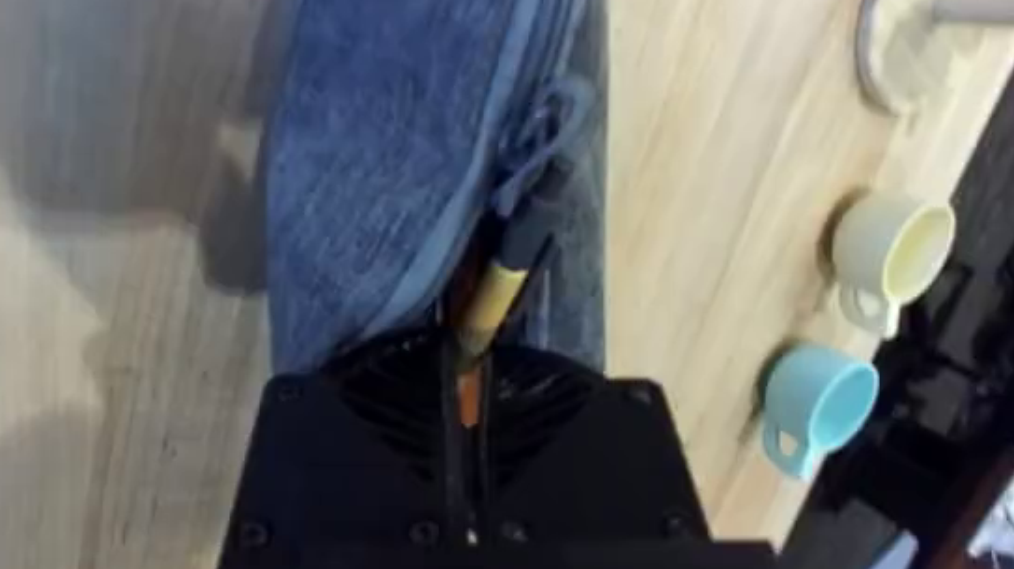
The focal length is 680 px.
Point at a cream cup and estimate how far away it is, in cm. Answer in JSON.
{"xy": [893, 258], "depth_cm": 37.4}
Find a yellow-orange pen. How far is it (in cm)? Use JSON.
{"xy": [492, 301], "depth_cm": 17.7}
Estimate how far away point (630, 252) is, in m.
0.309
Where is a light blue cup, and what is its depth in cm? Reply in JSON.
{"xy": [818, 407], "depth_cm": 36.3}
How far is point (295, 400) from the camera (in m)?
0.156
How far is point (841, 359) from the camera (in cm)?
37.1
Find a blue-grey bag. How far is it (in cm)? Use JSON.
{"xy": [396, 137], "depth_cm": 17.5}
